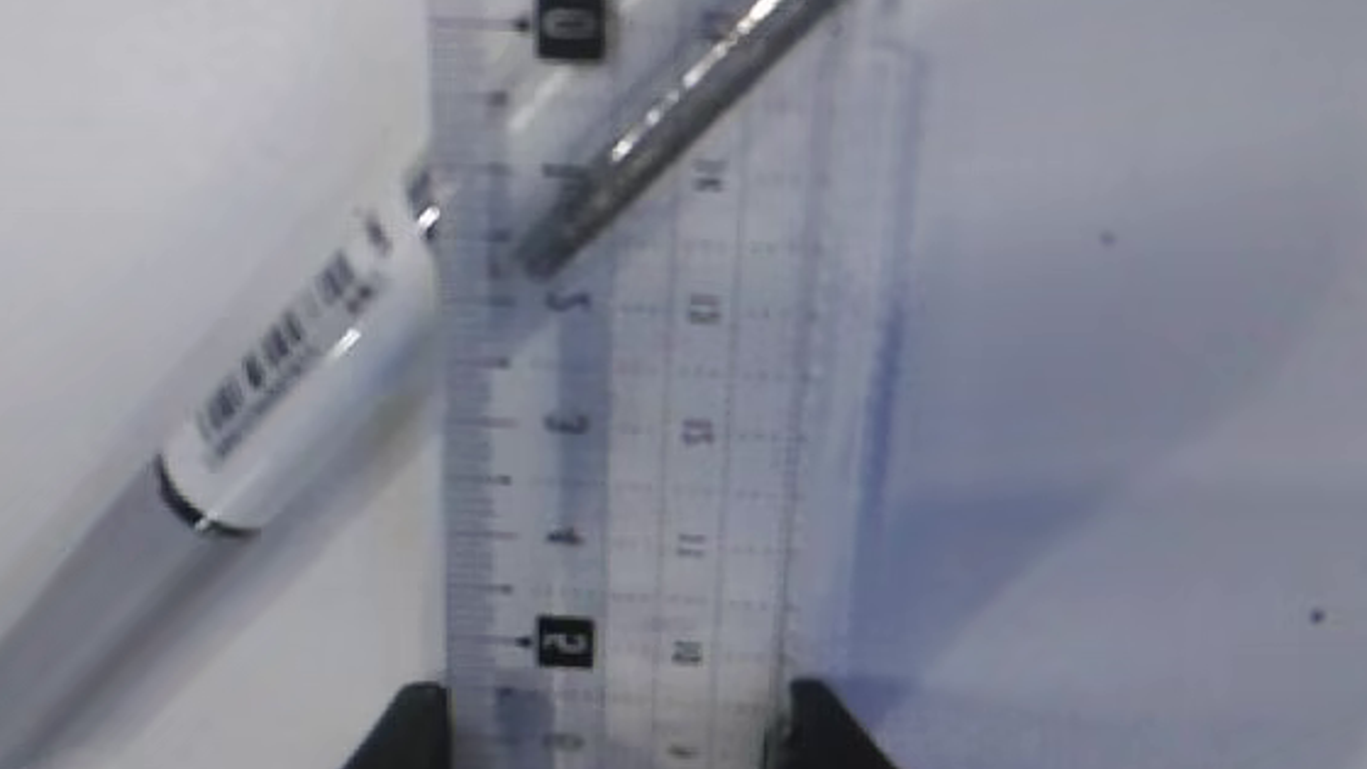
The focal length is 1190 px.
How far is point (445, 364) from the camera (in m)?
0.098
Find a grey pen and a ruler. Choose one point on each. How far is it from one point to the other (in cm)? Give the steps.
Grey pen: pixel (345, 342), depth ≈ 9.9 cm
Ruler: pixel (657, 404), depth ≈ 9.9 cm
Offset in the image plane ≈ 2.6 cm
Depth offset = 9.9 − 9.9 = 0.0 cm
Distance = √(offset in the image plane² + depth offset²) = √(2.6² + 0.0²) = 2.6 cm
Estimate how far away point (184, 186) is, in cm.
10.6
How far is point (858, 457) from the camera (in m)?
0.109
